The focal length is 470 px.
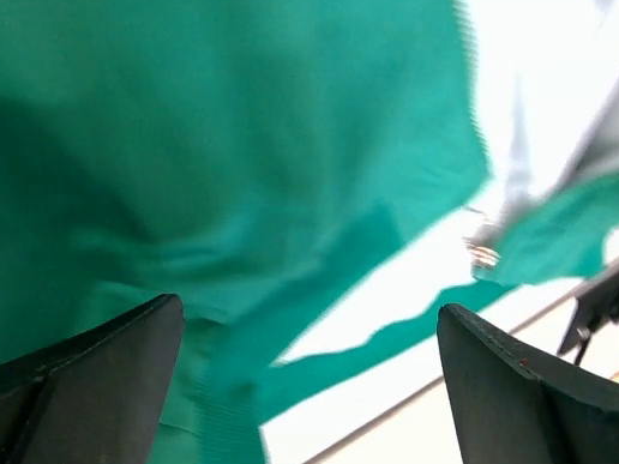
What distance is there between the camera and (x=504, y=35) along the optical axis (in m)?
0.206

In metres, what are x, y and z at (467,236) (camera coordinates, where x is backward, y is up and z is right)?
(-0.258, -0.003, 0.087)

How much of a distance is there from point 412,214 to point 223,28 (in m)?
0.121

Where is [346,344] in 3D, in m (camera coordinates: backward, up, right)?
(-0.246, -0.060, 0.019)

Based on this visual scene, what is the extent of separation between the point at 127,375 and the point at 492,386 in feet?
0.275

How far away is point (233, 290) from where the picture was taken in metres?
0.180

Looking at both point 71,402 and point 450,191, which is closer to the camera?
point 71,402

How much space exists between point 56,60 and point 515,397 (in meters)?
0.131

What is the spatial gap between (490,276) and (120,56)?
0.747ft

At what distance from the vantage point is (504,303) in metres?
0.345

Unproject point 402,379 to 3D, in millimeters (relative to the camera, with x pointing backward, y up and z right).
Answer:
(-315, -101, 64)

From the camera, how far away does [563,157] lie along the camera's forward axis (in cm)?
24.8

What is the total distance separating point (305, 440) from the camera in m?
0.285

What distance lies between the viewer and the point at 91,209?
0.144 meters

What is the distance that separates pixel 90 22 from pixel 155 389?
0.319 ft

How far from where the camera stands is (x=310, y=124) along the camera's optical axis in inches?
6.68

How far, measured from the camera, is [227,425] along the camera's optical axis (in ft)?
0.612

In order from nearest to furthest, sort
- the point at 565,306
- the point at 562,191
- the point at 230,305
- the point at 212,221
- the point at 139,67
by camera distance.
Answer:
the point at 139,67
the point at 212,221
the point at 230,305
the point at 562,191
the point at 565,306

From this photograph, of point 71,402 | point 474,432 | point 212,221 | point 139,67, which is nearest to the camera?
point 71,402

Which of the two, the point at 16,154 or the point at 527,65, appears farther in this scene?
the point at 527,65

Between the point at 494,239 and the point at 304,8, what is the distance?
0.174 meters

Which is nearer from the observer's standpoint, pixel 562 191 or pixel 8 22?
pixel 8 22

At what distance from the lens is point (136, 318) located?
4.87 inches
